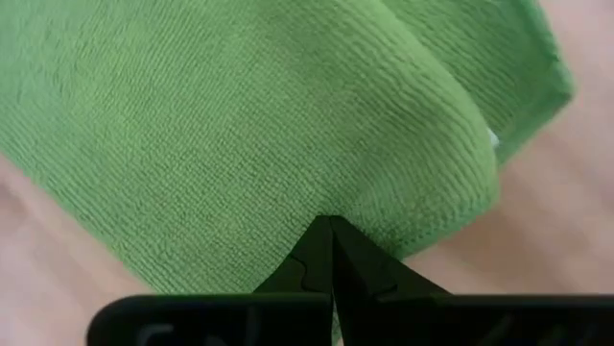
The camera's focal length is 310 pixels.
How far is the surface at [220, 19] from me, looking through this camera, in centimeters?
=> 10.8 cm
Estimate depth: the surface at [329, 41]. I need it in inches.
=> 3.9 in
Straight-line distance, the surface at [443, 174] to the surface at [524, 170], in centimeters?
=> 3.0 cm
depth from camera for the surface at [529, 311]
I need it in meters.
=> 0.037 m
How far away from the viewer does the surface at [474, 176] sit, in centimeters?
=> 9.1 cm
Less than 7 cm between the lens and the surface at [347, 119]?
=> No
